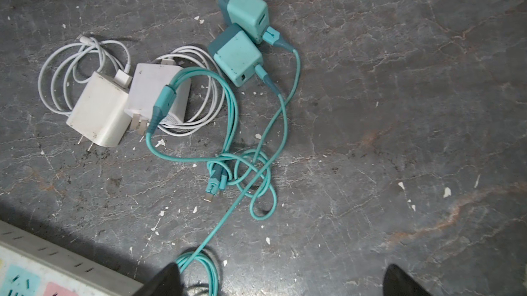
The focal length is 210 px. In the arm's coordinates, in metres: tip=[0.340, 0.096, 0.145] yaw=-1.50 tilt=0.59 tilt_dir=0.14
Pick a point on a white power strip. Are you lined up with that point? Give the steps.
White power strip: pixel (56, 293)
Spot straight below the gripper: (286, 217)
Gap right in the image ≈ -0.217 m
Gap up in the image ≈ -0.063 m
Image right, in the arm's axes = (cos(yaw), sin(yaw)) = (cos(-1.50), sin(-1.50)) = (0.071, -0.997)
Image up, in the arm's axes = (-sin(yaw), cos(yaw)) = (0.997, 0.071)
Move = gap right × image right + gap up × image up = -0.217 × (0.071, -0.997) + (-0.063) × (0.997, 0.071) = (-0.078, 0.212) m
Goal = tip + move = (0.340, 0.096) + (-0.078, 0.212) = (0.262, 0.308) m
Distance to move = √((-0.078)² + 0.212²) = 0.226 m
Lined up (within 0.02 m)? 0.226 ≥ 0.02, so no
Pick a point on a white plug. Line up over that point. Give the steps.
White plug: pixel (98, 117)
Spot straight below the gripper: (286, 217)
Gap right in the image ≈ -0.192 m
Gap up in the image ≈ 0.097 m
Image right, in the arm's axes = (cos(yaw), sin(yaw)) = (cos(-1.50), sin(-1.50)) = (0.071, -0.997)
Image up, in the arm's axes = (-sin(yaw), cos(yaw)) = (0.997, 0.071)
Move = gap right × image right + gap up × image up = -0.192 × (0.071, -0.997) + 0.097 × (0.997, 0.071) = (0.083, 0.198) m
Goal = tip + move = (0.340, 0.096) + (0.083, 0.198) = (0.423, 0.294) m
Distance to move = √(0.083² + 0.198²) = 0.215 m
Lined up before the move (within 0.02 m)? 0.215 ≥ 0.02, so no
